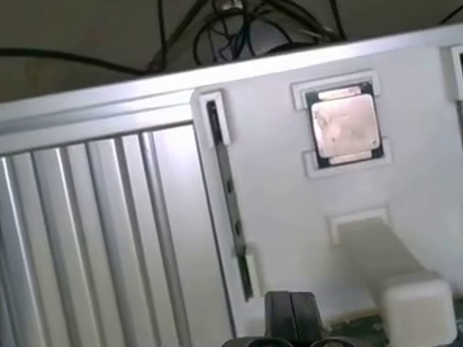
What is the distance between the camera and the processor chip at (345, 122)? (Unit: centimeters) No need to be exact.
34 cm
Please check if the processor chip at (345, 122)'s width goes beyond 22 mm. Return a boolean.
True
